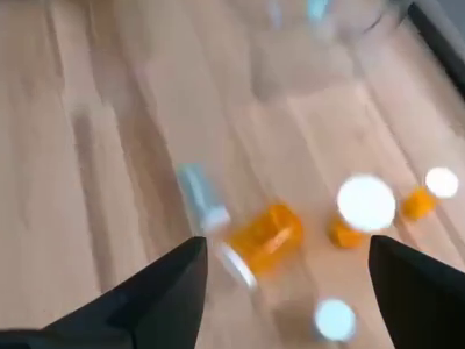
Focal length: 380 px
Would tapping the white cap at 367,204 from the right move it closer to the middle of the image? yes
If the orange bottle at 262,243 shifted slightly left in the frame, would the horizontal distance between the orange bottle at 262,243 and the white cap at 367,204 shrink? no
